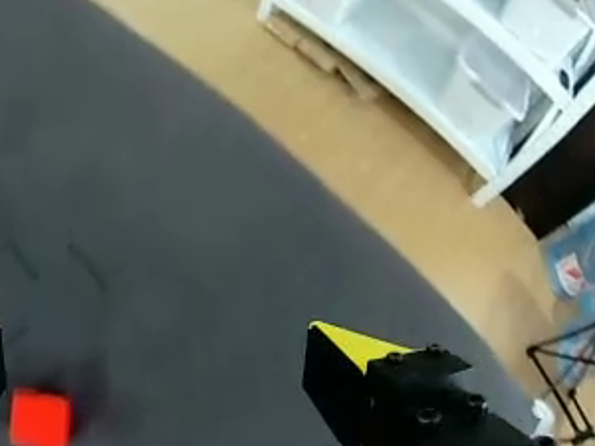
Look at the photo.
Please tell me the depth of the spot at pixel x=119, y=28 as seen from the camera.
0.353 m.
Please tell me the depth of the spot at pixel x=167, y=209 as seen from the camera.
0.291 m.
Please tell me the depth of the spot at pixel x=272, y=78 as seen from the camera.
1.393 m.
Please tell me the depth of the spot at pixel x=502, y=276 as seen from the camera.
1.376 m.
